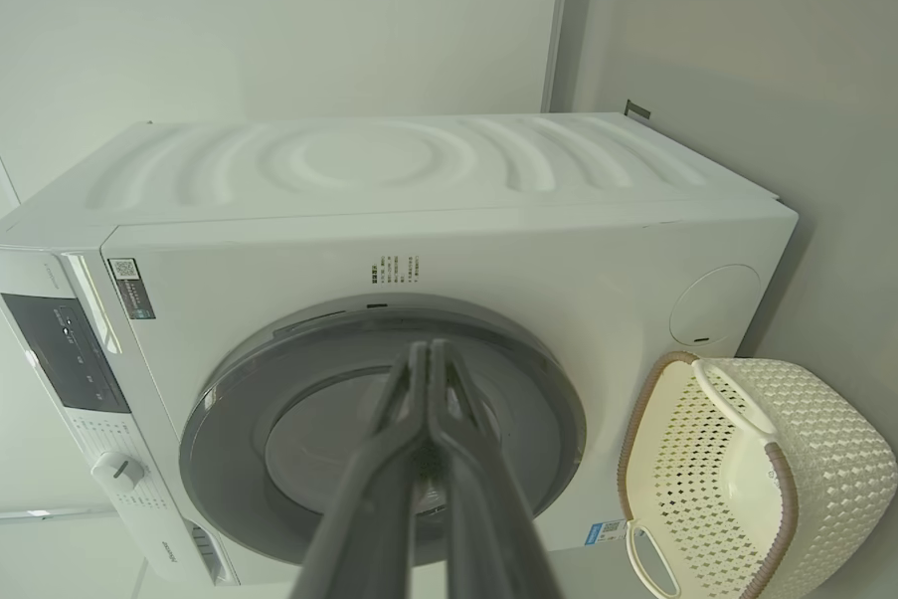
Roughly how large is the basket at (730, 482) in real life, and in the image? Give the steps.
True size ~ 30.4 cm
Opposite edges: (637, 575), (827, 386)
Size in the image = sqrt((827 - 637)**2 + (575 - 386)**2) = 268 px
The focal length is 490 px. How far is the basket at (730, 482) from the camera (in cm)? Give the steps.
Depth = focal length * true size / size in the image = 490 * 30.4 / 268 = 55.6 cm
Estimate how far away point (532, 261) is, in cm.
46.2
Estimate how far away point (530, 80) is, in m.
0.96
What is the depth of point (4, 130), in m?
0.89
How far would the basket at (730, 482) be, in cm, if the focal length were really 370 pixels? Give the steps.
Depth = focal length * true size / size in the image = 370 * 30.4 / 268 = 42.0 cm
